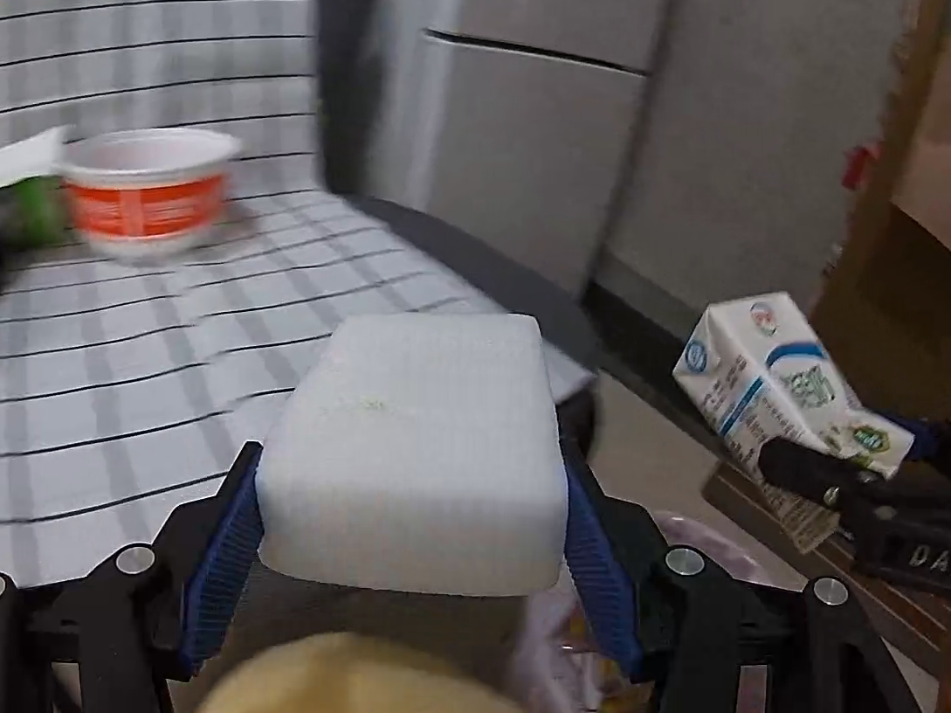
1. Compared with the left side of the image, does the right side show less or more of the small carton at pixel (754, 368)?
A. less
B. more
B
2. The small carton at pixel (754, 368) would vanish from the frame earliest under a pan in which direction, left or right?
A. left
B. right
A
